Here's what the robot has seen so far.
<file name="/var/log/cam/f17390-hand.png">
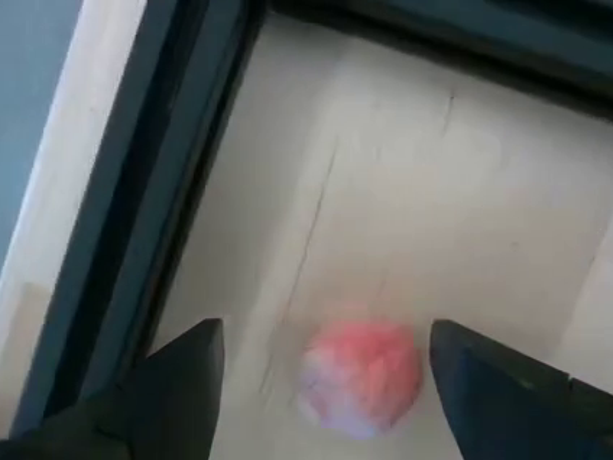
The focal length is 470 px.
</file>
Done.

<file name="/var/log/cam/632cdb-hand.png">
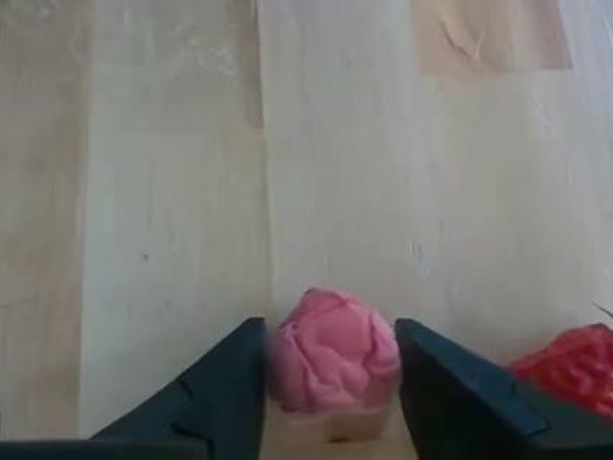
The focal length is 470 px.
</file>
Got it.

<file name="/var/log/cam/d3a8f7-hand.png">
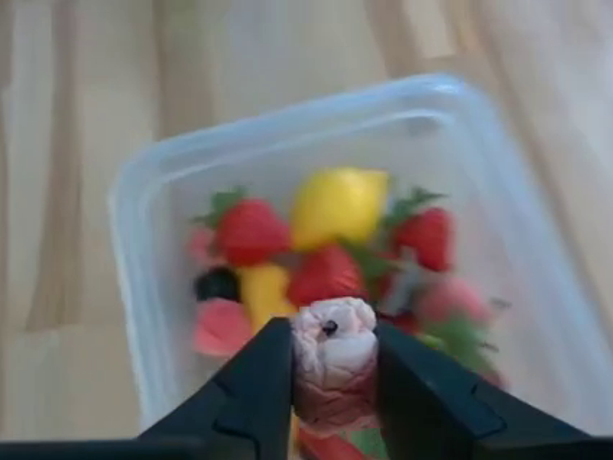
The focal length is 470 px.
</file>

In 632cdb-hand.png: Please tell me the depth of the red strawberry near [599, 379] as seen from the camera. 88 mm
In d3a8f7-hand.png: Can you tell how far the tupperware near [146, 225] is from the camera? 212 mm
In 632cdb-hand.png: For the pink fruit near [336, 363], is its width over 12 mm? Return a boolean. true
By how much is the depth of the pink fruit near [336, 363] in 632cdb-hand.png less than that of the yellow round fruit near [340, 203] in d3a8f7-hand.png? 134 mm
